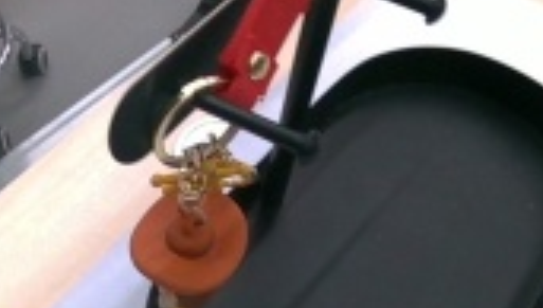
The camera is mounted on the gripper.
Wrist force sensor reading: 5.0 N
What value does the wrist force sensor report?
The wrist force sensor reports 5.0 N.

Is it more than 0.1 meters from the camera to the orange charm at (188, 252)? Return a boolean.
true

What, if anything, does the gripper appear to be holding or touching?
The gripper appears to be touching a keychain with a metal ring and a red strap.

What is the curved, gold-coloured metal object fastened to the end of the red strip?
A key ring

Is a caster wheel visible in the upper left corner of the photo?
Yes, a dark caster wheel is visible there.

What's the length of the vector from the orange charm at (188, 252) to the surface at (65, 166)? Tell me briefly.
Roughly 0.218 meters.

